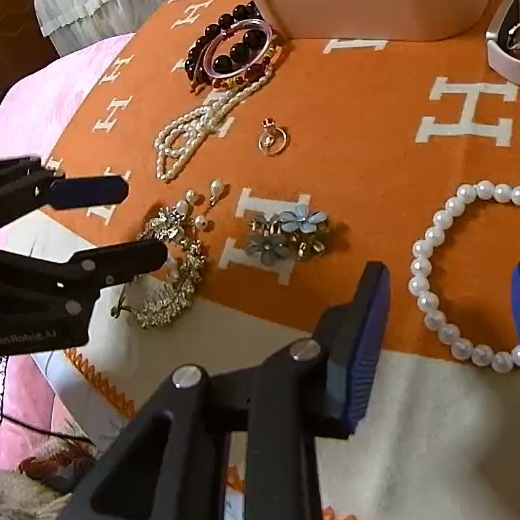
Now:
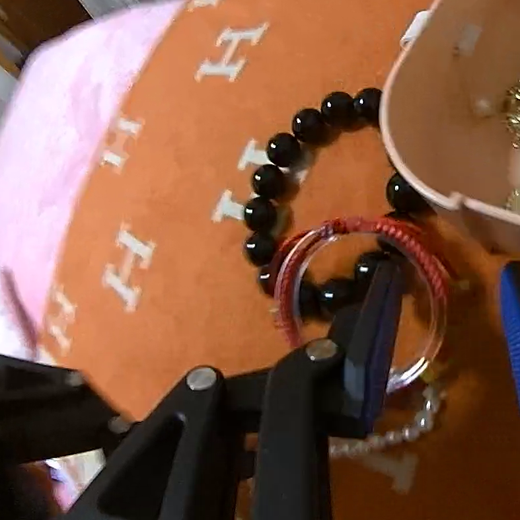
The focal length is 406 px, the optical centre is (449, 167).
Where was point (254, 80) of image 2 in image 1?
[204, 20]
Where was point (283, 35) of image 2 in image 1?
[223, 0]
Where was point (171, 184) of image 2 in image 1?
[150, 70]
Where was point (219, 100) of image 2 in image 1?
[185, 31]
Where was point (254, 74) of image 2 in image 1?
[205, 17]
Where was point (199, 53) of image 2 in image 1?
[174, 18]
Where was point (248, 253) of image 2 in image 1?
[188, 66]
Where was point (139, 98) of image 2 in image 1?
[133, 47]
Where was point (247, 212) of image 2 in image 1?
[191, 52]
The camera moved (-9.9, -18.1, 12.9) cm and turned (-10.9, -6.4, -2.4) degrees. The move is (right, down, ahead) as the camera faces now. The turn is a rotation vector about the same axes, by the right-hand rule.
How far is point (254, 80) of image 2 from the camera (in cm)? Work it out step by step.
Same point in image 1: (204, 20)
Lens distortion: too large to triangulate
Depth: about 20.8 cm
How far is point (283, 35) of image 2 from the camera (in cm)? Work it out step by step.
Same point in image 1: (223, 0)
Lens distortion: too large to triangulate
Depth: about 21.8 cm
